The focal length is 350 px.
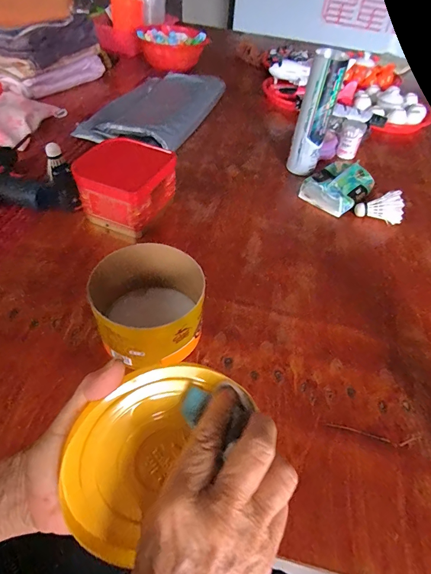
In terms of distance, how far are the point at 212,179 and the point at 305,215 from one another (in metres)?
0.215

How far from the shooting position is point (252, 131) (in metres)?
0.932

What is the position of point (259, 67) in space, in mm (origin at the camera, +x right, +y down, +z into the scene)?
(148, -746, 1200)

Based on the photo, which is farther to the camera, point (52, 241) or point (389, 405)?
point (52, 241)

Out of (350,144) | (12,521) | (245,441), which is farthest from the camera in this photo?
(350,144)

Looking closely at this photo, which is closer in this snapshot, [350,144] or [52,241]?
[52,241]

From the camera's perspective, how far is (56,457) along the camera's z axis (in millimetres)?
228

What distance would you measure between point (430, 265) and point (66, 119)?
906 mm

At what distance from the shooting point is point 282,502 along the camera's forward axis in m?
0.202

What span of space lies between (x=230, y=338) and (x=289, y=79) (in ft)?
2.918

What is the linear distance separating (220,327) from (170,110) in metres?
0.689

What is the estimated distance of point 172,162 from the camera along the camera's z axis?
2.036 feet

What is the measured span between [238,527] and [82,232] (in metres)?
0.543

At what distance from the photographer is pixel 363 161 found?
874 millimetres

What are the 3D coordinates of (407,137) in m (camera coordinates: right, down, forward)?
(0.515, -0.402, 0.948)

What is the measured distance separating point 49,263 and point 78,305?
0.368ft

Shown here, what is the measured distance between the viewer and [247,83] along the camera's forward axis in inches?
43.80

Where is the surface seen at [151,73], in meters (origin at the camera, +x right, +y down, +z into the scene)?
(-0.204, -0.680, 1.121)

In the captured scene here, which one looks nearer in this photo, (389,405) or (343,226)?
(389,405)

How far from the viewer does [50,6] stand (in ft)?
3.231

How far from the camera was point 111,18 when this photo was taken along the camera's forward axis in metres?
1.212

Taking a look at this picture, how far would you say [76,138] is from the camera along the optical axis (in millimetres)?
815

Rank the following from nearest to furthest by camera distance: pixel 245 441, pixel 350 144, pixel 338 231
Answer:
pixel 245 441, pixel 338 231, pixel 350 144
